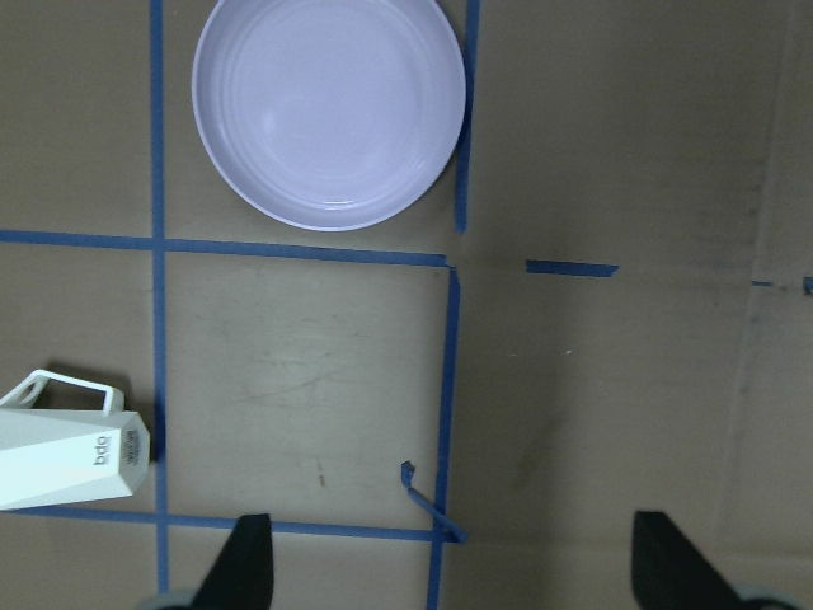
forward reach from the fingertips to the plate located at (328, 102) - 309mm
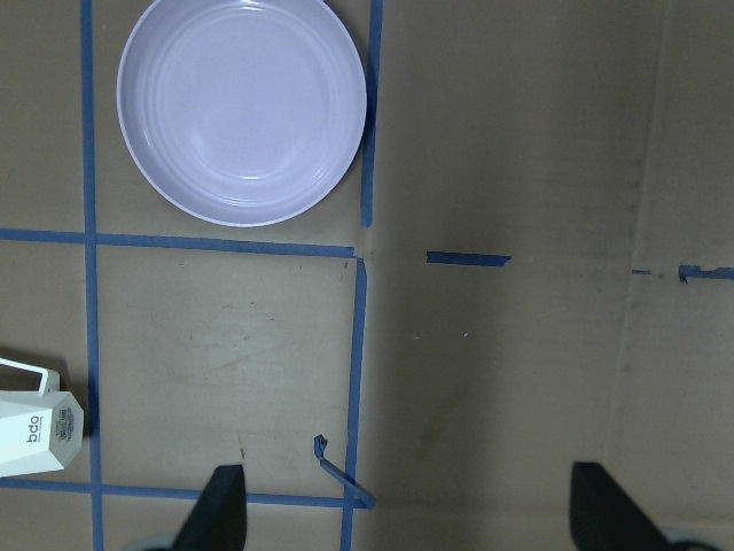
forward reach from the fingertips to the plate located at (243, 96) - 302mm
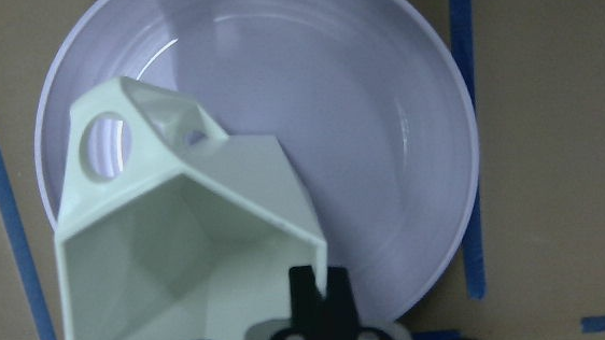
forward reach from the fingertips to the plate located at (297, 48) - 78mm
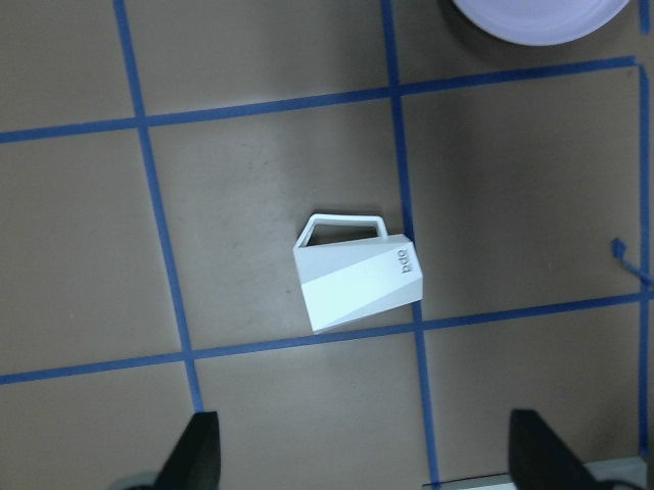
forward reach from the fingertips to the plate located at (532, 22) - 293mm
